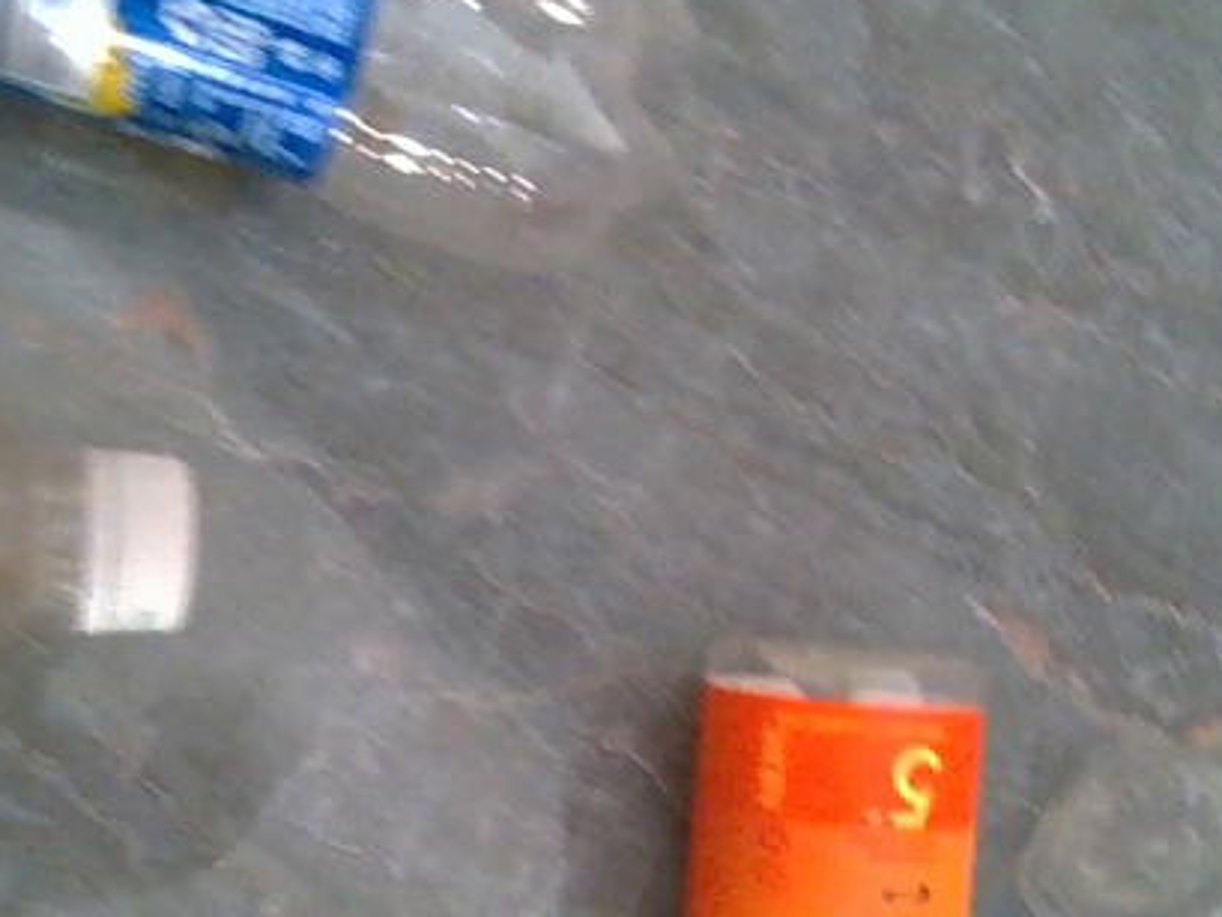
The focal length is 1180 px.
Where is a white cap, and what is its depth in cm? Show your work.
Pixel: (144, 506)
Edge pixels: (136, 630), (143, 454)
Size in pixels = sqrt((143 - 136)^2 + (630 - 454)^2) = 176 px
Physical size ≈ 2.9 cm
Depth = focal length * physical size / size in pixels = 1180 * 2.9 / 176 = 19.4 cm
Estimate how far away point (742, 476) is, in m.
0.287
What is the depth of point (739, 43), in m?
0.291
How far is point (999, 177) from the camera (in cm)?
32.3
